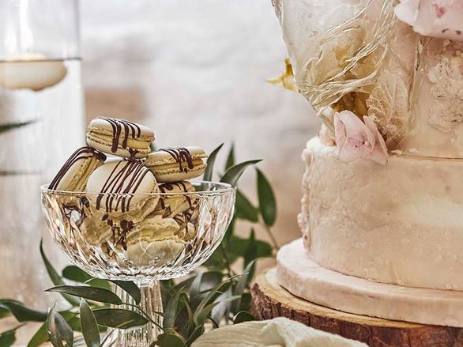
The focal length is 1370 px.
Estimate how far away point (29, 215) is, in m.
1.153
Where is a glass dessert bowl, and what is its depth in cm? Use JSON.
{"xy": [141, 244], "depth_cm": 84.8}
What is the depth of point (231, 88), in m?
1.252
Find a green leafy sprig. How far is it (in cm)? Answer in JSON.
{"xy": [113, 313], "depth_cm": 88.0}
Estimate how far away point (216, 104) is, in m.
1.263
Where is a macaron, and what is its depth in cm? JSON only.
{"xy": [123, 190], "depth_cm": 84.3}
